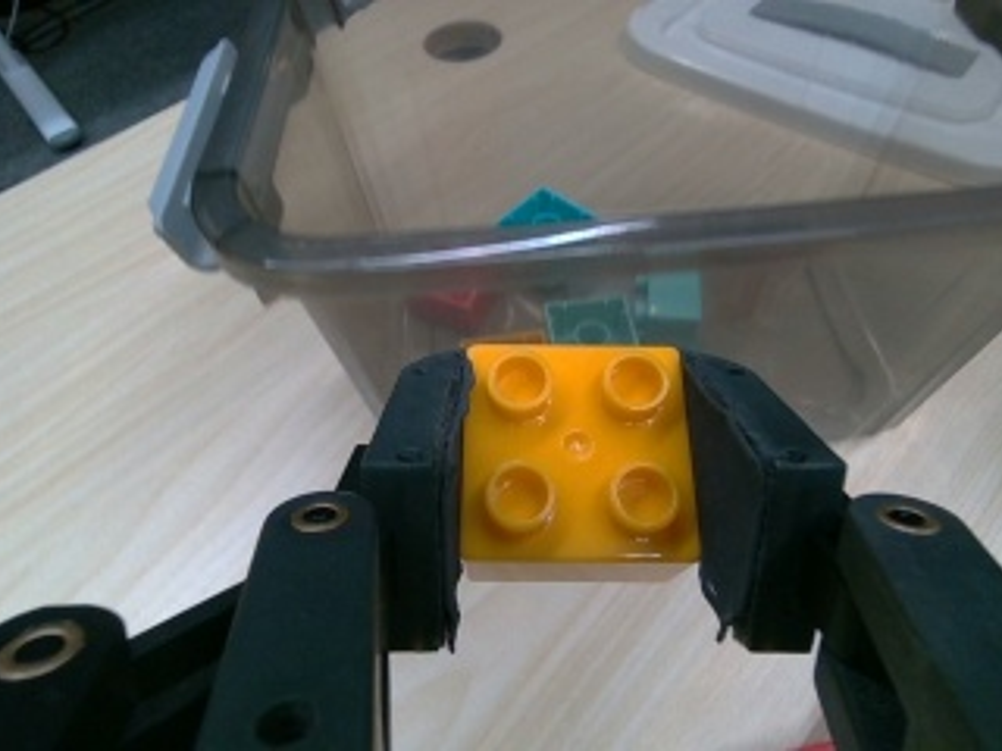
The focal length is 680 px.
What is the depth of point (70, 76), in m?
1.631
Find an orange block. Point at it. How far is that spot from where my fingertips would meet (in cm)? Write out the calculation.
Where the fingertips would meet: at (571, 421), depth: about 11.4 cm
Orange block: at (580, 511), depth: about 9.5 cm
Ahead = object depth - fingertip depth = 9.5 - 11.4 = -1.9 cm
Right of the fingertips: about 0.0 cm
Down from the fingertips: about 1.1 cm
Straight-line distance = sqrt(ahead^2 + right^2 + down^2) = sqrt((-1.9)^2 + 0.0^2 + 1.1^2) = 2.2 cm
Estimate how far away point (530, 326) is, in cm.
16.9
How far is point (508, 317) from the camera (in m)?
0.165
